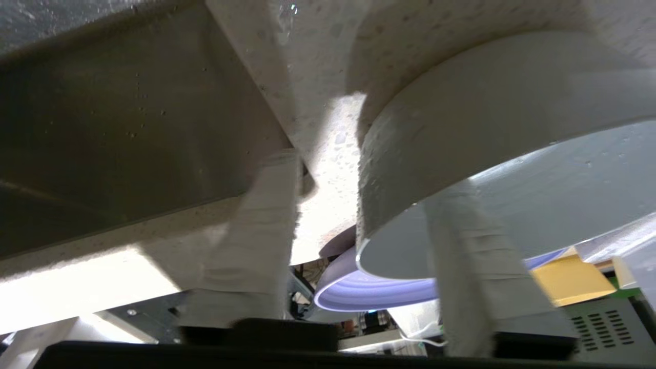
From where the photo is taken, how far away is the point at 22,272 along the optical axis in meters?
0.223

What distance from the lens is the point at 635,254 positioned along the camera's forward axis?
20.5 cm

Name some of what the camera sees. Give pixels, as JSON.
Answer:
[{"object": "bowl", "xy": [461, 128]}, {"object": "plate", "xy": [378, 292]}]

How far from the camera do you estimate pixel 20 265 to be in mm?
224

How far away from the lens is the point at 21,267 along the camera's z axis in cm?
22.4
